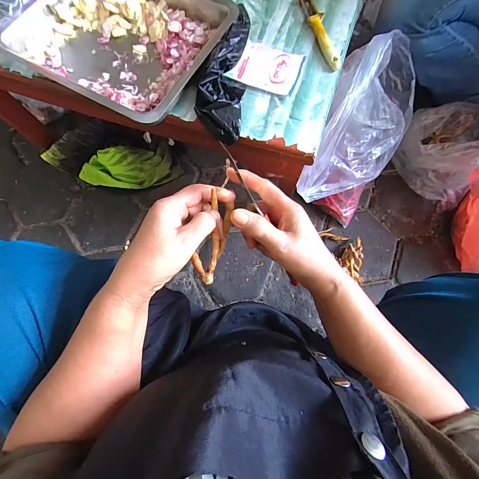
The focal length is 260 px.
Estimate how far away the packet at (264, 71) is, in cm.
44.5
